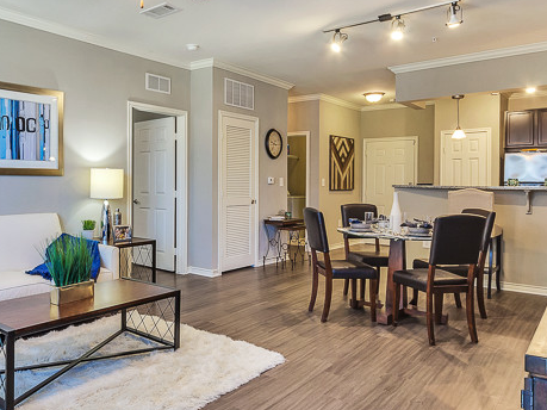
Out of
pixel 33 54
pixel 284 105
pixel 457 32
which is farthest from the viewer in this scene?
pixel 284 105

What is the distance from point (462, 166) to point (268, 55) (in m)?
3.84

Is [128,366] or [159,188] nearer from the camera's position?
[128,366]

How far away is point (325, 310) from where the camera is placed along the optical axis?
4.12 meters

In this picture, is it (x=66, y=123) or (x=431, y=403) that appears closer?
(x=431, y=403)

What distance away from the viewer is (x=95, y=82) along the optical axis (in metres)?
4.67

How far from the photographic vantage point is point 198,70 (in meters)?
5.93

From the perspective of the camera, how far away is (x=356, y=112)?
31.4ft

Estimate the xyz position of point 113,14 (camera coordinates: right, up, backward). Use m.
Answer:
(-1.48, 1.76, -4.06)

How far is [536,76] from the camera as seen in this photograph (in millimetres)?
5551

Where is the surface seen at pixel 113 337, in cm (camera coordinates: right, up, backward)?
(-113, -93, -312)

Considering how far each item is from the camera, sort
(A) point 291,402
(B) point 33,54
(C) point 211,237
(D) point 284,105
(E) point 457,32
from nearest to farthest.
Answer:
(A) point 291,402 → (B) point 33,54 → (E) point 457,32 → (C) point 211,237 → (D) point 284,105

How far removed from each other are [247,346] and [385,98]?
21.5 ft

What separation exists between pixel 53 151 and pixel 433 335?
145 inches

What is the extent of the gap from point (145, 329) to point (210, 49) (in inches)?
130

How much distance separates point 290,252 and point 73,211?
148 inches

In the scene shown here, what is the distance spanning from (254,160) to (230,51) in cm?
170

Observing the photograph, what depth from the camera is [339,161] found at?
895 centimetres

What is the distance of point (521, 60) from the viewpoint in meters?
5.61

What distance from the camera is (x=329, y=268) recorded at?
405cm

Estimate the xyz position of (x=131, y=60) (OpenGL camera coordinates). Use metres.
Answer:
(-1.64, 1.67, -5.09)

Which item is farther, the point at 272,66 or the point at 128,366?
the point at 272,66

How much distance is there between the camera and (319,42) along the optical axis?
516cm
